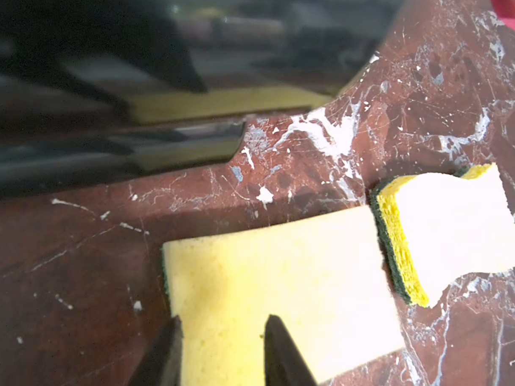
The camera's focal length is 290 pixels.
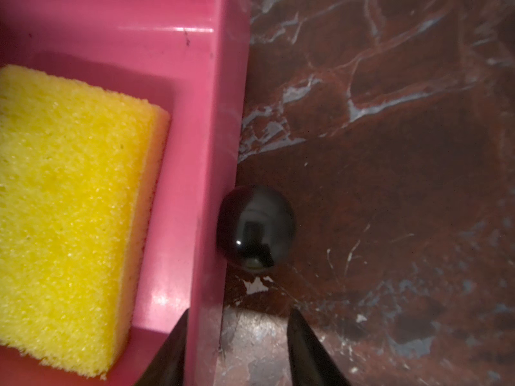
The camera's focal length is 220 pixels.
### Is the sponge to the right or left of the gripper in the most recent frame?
left

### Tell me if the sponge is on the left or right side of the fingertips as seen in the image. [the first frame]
right

